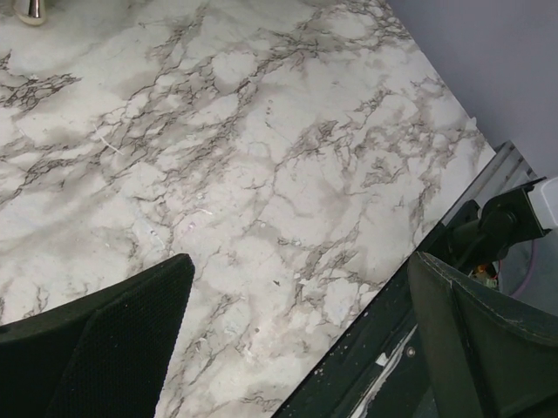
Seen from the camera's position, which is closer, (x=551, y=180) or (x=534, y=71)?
(x=551, y=180)

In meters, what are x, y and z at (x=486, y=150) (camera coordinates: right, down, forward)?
(0.385, -0.110, 0.667)

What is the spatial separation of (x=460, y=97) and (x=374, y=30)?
23.1 cm

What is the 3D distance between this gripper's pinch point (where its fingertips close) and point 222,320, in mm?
247

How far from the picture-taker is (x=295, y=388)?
1.233 ft

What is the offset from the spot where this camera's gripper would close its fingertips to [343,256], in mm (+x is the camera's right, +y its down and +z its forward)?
(71, 37, 306)

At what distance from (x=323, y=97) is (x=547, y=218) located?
0.322 m

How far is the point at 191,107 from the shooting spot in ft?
1.435

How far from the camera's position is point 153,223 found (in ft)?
1.235

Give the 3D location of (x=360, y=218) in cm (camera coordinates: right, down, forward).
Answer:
(10.7, 1.2, 48.6)

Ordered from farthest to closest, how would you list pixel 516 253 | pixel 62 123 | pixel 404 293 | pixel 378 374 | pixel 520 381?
pixel 516 253
pixel 404 293
pixel 378 374
pixel 62 123
pixel 520 381

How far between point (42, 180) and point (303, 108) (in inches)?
12.11

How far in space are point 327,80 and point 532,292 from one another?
1.565 feet

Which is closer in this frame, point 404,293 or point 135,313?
point 135,313

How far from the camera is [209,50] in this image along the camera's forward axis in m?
0.476

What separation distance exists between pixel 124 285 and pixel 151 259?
265 millimetres

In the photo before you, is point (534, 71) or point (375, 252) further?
point (534, 71)

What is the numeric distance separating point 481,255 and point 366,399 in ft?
0.796

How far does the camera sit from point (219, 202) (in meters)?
0.412

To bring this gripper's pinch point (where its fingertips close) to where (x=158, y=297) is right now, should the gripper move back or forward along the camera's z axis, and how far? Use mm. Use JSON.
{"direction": "back", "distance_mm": 28}

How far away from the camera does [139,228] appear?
0.369 meters

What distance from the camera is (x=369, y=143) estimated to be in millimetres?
539

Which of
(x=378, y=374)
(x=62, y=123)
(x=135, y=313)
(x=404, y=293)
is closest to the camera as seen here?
(x=135, y=313)

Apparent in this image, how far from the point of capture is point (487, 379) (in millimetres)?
79

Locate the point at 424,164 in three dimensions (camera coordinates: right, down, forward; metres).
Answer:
(0.229, -0.071, 0.576)

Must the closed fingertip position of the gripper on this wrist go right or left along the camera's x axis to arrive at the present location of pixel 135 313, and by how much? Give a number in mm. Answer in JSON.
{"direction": "left", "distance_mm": 47}

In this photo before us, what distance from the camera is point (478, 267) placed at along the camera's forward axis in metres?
0.532
